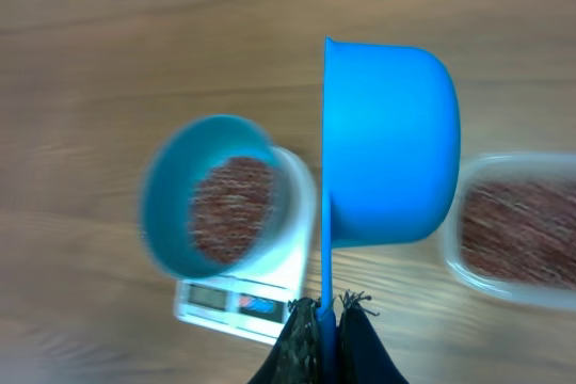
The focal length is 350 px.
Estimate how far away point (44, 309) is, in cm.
50.9
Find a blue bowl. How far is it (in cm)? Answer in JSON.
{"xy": [221, 137], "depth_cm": 38.5}
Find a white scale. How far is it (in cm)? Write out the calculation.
Location: (233, 303)
Edge pixels: (214, 328), (315, 188)
Size in pixels = √((315 - 214)² + (328 - 188)²) = 173 px
Actual size ≈ 20.0 cm
Distance = focal length × actual size / size in pixels = 350 × 20.0 / 173 = 40.5 cm
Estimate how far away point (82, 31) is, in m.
0.66
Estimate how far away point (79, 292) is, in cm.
49.6
